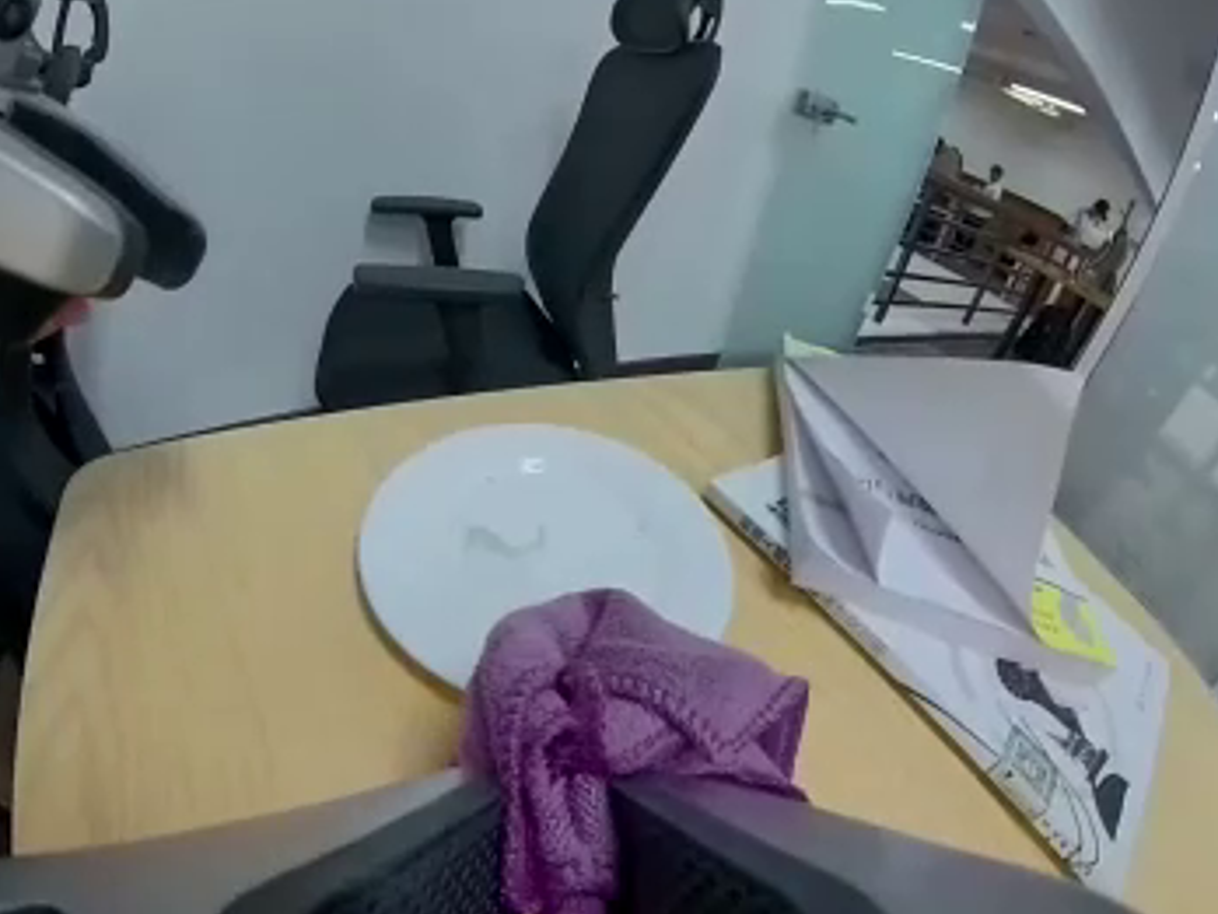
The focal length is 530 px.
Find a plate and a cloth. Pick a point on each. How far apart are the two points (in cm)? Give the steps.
Plate: pixel (495, 520), depth ~ 23.1 cm
Cloth: pixel (589, 688), depth ~ 10.7 cm
Difference in the image plane ~ 5.1 cm
Depth difference = 23.1 - 10.7 = 12.4 cm
Total distance = sqrt(difference in the image plane**2 + depth difference**2) = sqrt(5.1**2 + 12.4**2) = 13.4 cm
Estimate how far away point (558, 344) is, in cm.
102.7
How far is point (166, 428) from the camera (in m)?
1.144
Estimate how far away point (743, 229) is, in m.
1.493
